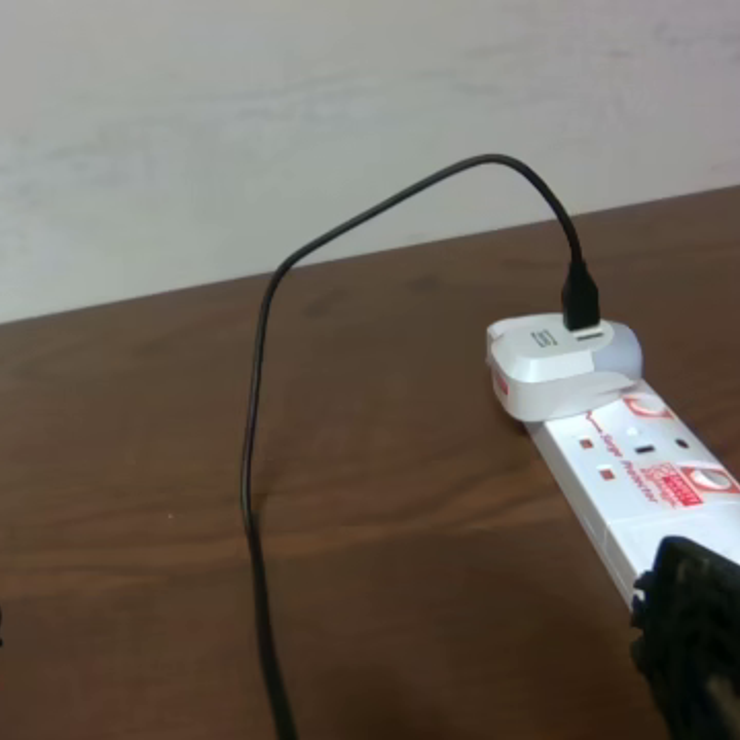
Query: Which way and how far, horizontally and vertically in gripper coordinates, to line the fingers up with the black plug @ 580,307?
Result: right: 141 mm, down: 39 mm
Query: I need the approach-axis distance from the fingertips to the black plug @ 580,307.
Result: 242 mm
